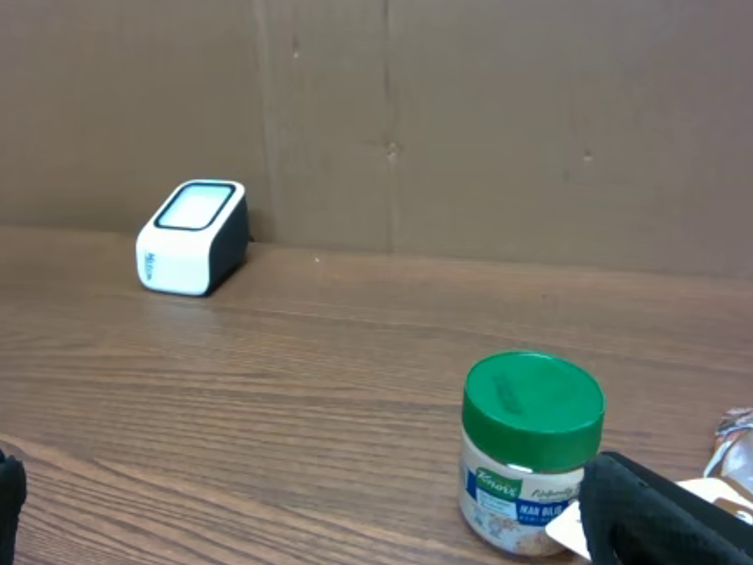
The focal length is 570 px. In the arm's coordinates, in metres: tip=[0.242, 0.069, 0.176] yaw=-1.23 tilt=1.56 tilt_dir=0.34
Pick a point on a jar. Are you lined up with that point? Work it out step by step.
Jar: pixel (532, 415)
Where the gripper would land, going straight down: below the image
Error right in the image ≈ 0.094 m
Error up in the image ≈ 0.137 m
Image right, in the arm's axes = (cos(yaw), sin(yaw)) = (cos(-1.23), sin(-1.23)) = (0.334, -0.942)
Image up, in the arm's axes = (-sin(yaw), cos(yaw)) = (0.942, 0.334)
Move = error right · image right + error up · image up = 0.094 · (0.334, -0.942) + 0.137 · (0.942, 0.334) = (0.160, -0.043) m
New position = tip + move = (0.242, 0.069) + (0.160, -0.043) = (0.402, 0.026) m
Distance to move = √(0.160² + (-0.043)²) = 0.166 m
Lined up (within 0.02 m)? 0.166 ≥ 0.02, so no
